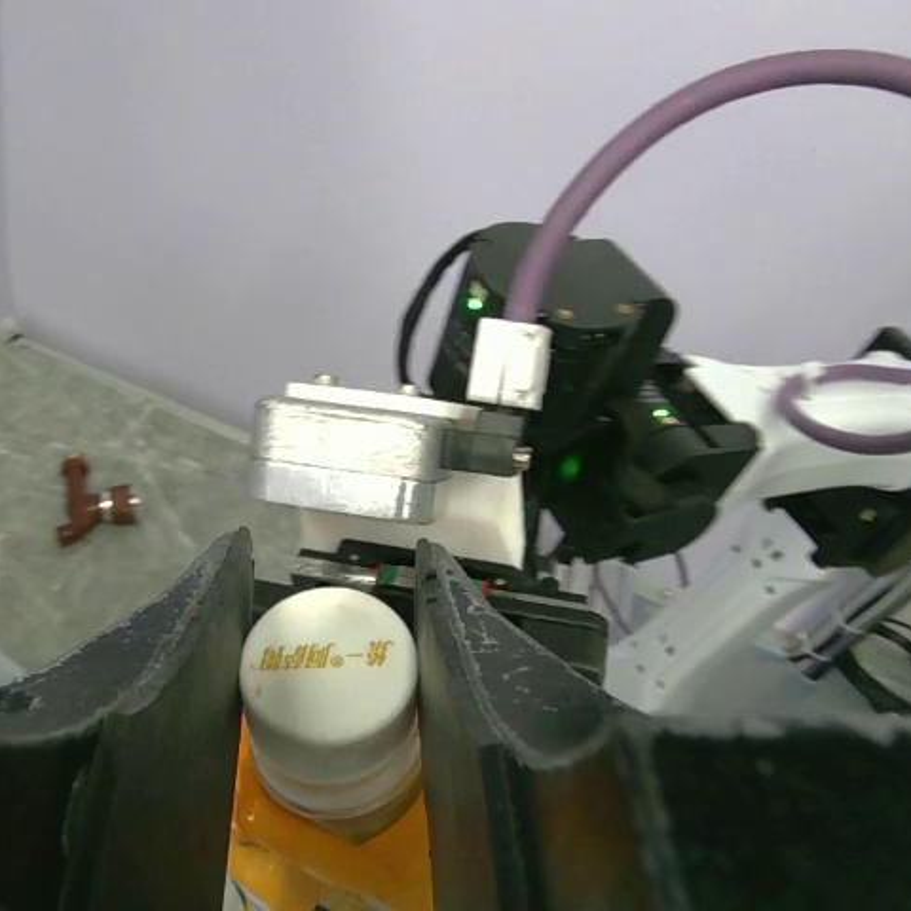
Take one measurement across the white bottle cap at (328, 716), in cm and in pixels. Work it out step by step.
Actual size ≈ 4.0 cm
Opposite edges: (326, 587), (331, 817)
Size in pixels = √((331 - 326)² + (817 - 587)²) = 230 px
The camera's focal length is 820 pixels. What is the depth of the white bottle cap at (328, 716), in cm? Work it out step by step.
Depth = focal length · actual size / size in pixels = 820 · 4.0 / 230 = 14.3 cm
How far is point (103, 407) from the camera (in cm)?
91.4
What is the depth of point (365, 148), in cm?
74.2
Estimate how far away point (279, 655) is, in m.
0.130
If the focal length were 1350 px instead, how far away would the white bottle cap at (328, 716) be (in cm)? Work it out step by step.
Depth = focal length · actual size / size in pixels = 1350 · 4.0 / 230 = 23.5 cm
